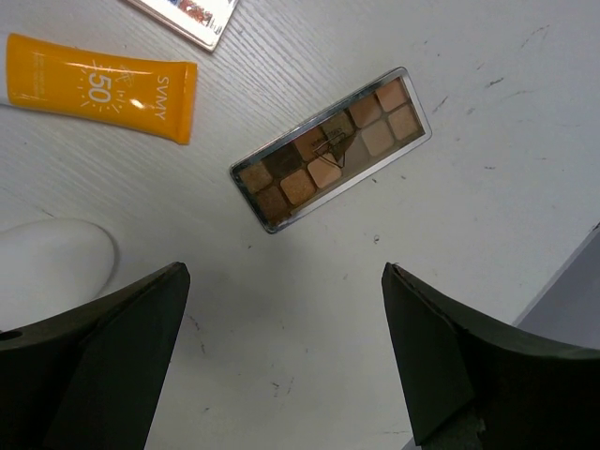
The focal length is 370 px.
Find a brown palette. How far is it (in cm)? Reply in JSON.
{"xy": [284, 178], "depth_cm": 23.9}
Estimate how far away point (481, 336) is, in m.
0.077
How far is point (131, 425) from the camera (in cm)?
10.1
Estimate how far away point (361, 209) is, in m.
0.262
